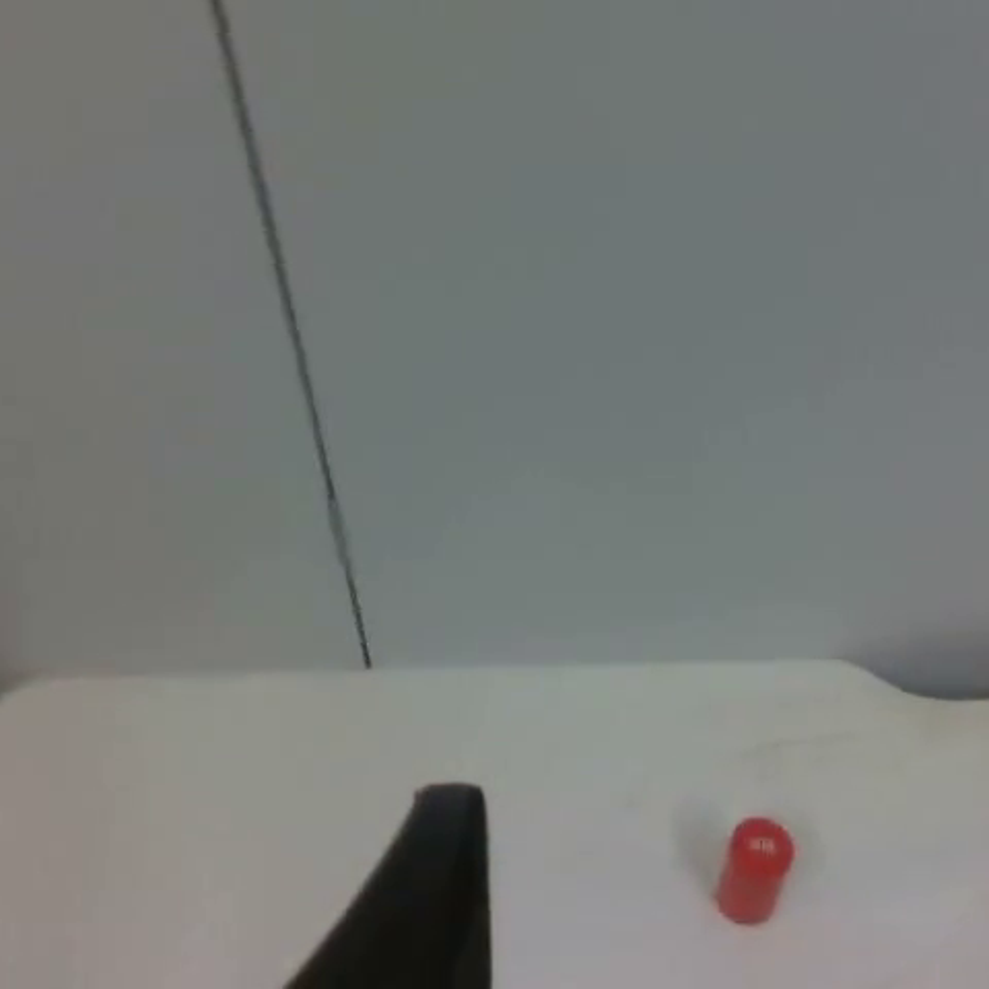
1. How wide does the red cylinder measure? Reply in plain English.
I'd say 2.7 cm.
